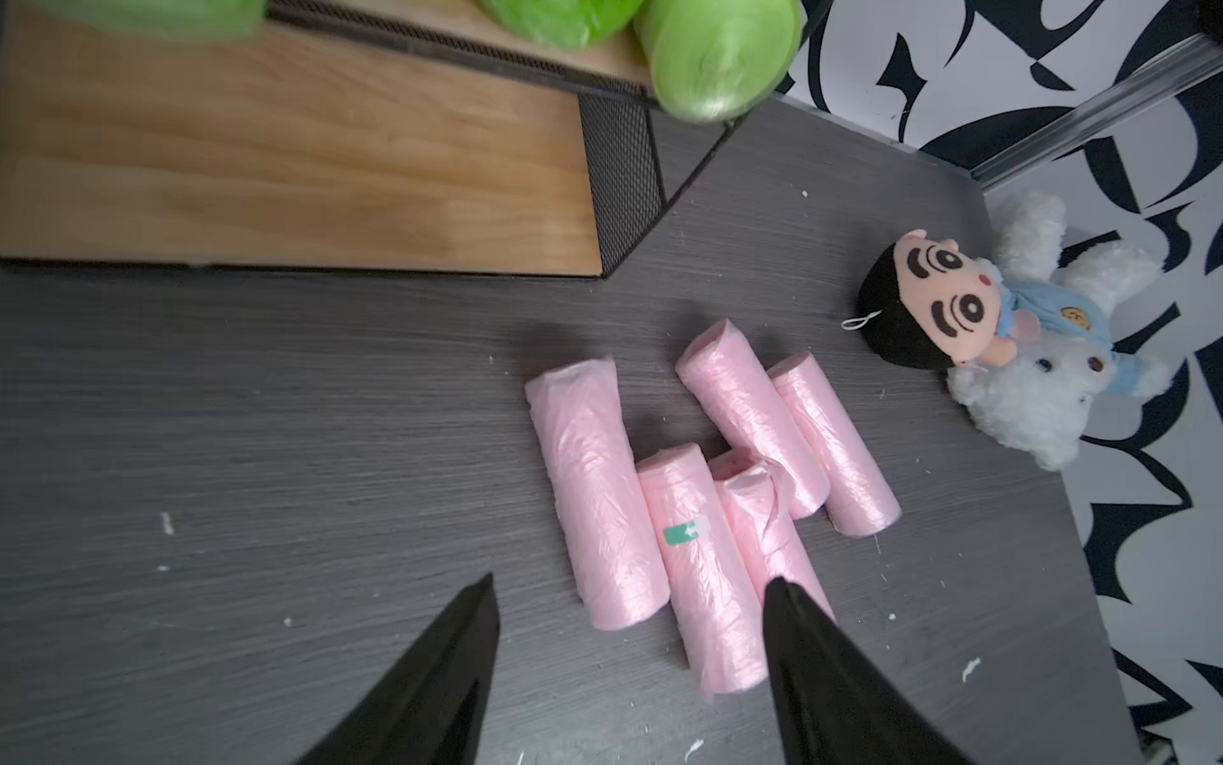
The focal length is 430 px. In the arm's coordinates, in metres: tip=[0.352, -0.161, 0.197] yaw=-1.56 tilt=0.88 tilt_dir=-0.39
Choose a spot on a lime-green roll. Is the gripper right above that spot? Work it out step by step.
Lime-green roll: pixel (720, 46)
Spot straight below the gripper: (491, 554)
Error right in the picture: about 0.022 m
Error up in the picture: about 0.146 m
Picture right, in the arm's axes = (cos(yaw), sin(yaw)) = (cos(-1.56), sin(-1.56)) = (0.011, -1.000)
Picture up, in the arm's axes = (-sin(yaw), cos(yaw)) = (1.000, 0.011)
Move = error right * picture right + error up * picture up = 0.022 * (0.011, -1.000) + 0.146 * (1.000, 0.011) = (0.146, -0.020) m
New position = tip + move = (0.352, -0.161) + (0.146, -0.020) = (0.498, -0.181) m
Distance to move = sqrt(0.146^2 + (-0.020)^2) = 0.147 m
Lined up (within 0.02 m)? 0.147 >= 0.02, so no
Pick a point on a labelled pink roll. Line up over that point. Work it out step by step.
Labelled pink roll: pixel (571, 394)
Spot straight below the gripper: (491, 554)
Error right in the picture: about 0.028 m
Error up in the picture: about 0.081 m
Picture right, in the arm's axes = (cos(yaw), sin(yaw)) = (cos(-1.56), sin(-1.56)) = (0.011, -1.000)
Picture up, in the arm's axes = (-sin(yaw), cos(yaw)) = (1.000, 0.011)
Move = error right * picture right + error up * picture up = 0.028 * (0.011, -1.000) + 0.081 * (1.000, 0.011) = (0.081, -0.027) m
New position = tip + move = (0.352, -0.161) + (0.081, -0.027) = (0.433, -0.188) m
Distance to move = sqrt(0.081^2 + (-0.027)^2) = 0.085 m
Lined up already (within 0.02 m)? 0.085 >= 0.02, so no
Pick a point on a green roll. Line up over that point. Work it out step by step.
Green roll: pixel (545, 27)
Spot straight below the gripper: (491, 554)
Error right in the picture: about -0.027 m (measured in the arm's xy plane; from this camera angle, the point appears right of the landing spot)
Error up in the picture: about 0.148 m
Picture right, in the arm's axes = (cos(yaw), sin(yaw)) = (cos(-1.56), sin(-1.56)) = (0.011, -1.000)
Picture up, in the arm's axes = (-sin(yaw), cos(yaw)) = (1.000, 0.011)
Move = error right * picture right + error up * picture up = -0.027 * (0.011, -1.000) + 0.148 * (1.000, 0.011) = (0.148, 0.029) m
New position = tip + move = (0.352, -0.161) + (0.148, 0.029) = (0.500, -0.132) m
Distance to move = sqrt(0.148^2 + 0.029^2) = 0.151 m
Lined up already (within 0.02 m)? 0.151 >= 0.02, so no
